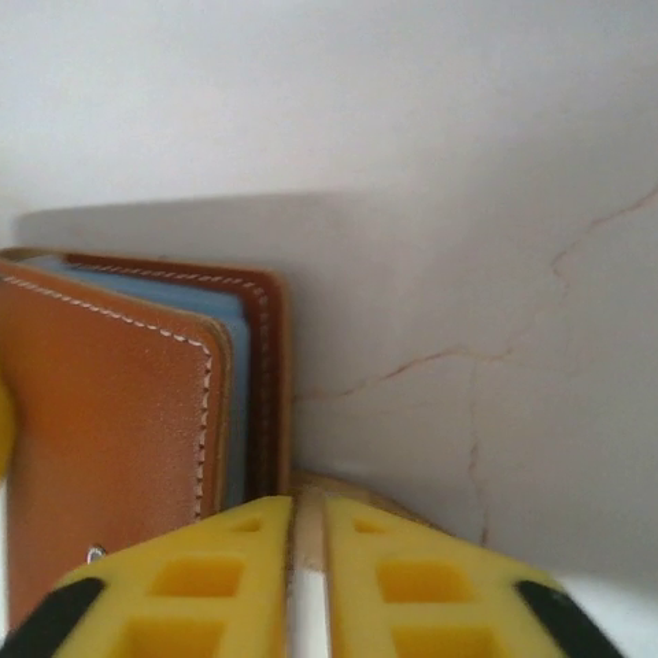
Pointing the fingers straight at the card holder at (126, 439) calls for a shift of three centimetres to the left and one centimetre up.
